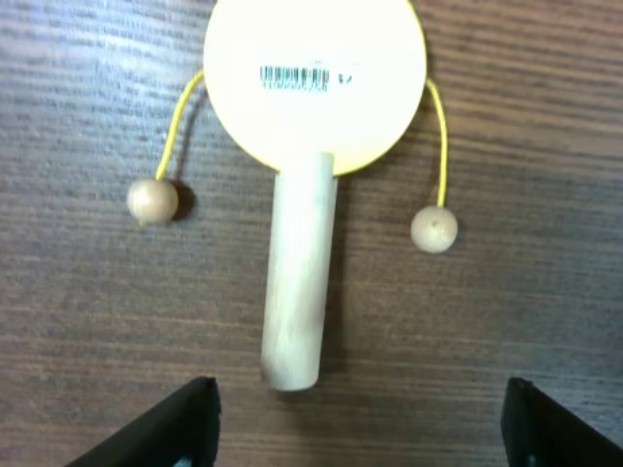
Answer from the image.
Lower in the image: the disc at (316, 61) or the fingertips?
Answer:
the fingertips
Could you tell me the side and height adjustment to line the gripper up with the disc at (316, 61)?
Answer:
1.0 centimetres left, 6.6 centimetres up
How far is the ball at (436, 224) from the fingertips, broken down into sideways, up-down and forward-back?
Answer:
1.9 centimetres right, 2.7 centimetres up, 3.2 centimetres forward
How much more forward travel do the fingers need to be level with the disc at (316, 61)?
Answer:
approx. 3.7 centimetres
